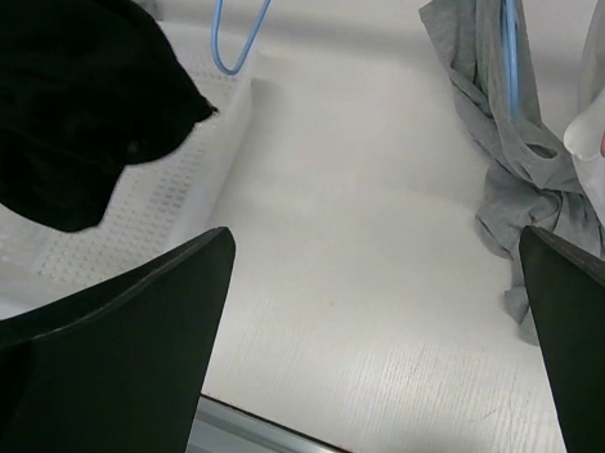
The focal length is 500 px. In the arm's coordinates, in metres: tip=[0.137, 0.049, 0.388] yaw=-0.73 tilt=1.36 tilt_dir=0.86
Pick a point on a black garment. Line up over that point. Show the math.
Black garment: pixel (81, 93)
Where the gripper would land: (418, 379)
Gap right in the picture ≈ -0.187 m
Gap up in the picture ≈ 0.131 m
Picture right, in the arm's axes = (cos(yaw), sin(yaw)) = (cos(-0.73), sin(-0.73)) = (0.745, -0.667)
Picture up, in the arm's axes = (-sin(yaw), cos(yaw)) = (0.667, 0.745)
Move = gap right × picture right + gap up × picture up = -0.187 × (0.745, -0.667) + 0.131 × (0.667, 0.745) = (-0.052, 0.222) m
New position = tip + move = (0.137, 0.049) + (-0.052, 0.222) = (0.085, 0.271) m
Length of the move = √((-0.052)² + 0.222²) = 0.228 m
Lined up before the move (within 0.02 m)? 0.228 ≥ 0.02, so no
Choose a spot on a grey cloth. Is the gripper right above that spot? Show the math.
Grey cloth: pixel (464, 39)
Where the gripper would land: (418, 379)
Gap right in the picture ≈ 0.063 m
Gap up in the picture ≈ 0.324 m
Picture right, in the arm's axes = (cos(yaw), sin(yaw)) = (cos(-0.73), sin(-0.73)) = (0.745, -0.667)
Picture up, in the arm's axes = (-sin(yaw), cos(yaw)) = (0.667, 0.745)
Move = gap right × picture right + gap up × picture up = 0.063 × (0.745, -0.667) + 0.324 × (0.667, 0.745) = (0.263, 0.199) m
New position = tip + move = (0.137, 0.049) + (0.263, 0.199) = (0.400, 0.248) m
Length of the move = √(0.263² + 0.199²) = 0.330 m
Lined up (within 0.02 m)? 0.330 ≥ 0.02, so no
